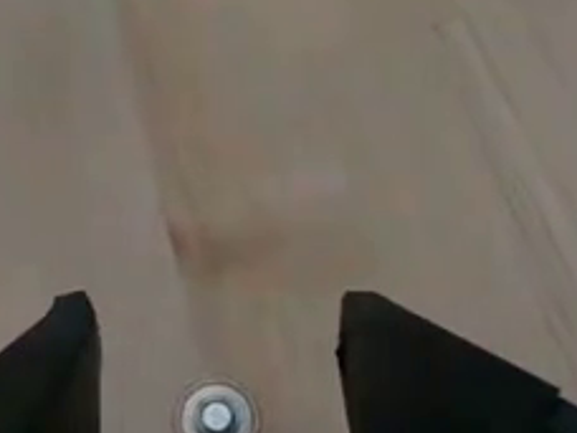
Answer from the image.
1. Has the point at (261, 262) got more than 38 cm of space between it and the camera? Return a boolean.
False
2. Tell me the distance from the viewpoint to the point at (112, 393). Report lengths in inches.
About 7.1 in.
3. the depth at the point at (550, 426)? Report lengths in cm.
About 7.4 cm.
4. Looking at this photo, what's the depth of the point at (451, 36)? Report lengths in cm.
About 23.4 cm.
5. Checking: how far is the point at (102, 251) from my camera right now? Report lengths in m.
About 0.196 m.
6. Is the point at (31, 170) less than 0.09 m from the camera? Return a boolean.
False
